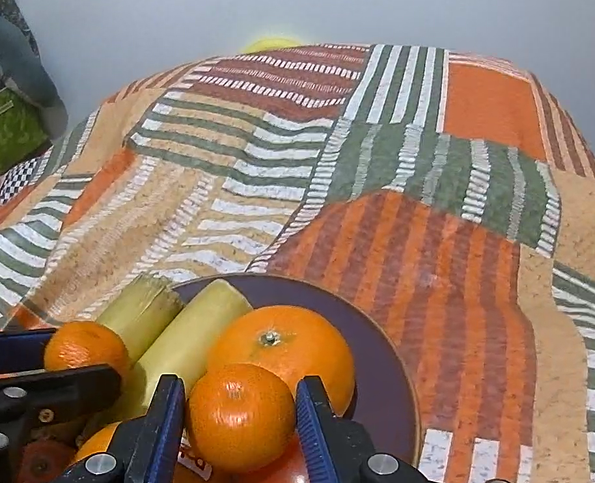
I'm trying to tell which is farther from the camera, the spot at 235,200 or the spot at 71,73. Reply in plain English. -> Of the spot at 235,200 and the spot at 71,73, the camera is farther from the spot at 71,73.
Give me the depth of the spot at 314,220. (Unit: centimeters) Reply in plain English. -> The distance from the camera to the spot at 314,220 comes out to 29 cm.
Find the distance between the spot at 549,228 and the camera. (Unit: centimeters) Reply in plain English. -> Seen from the camera, the spot at 549,228 lies at a depth of 28 cm.
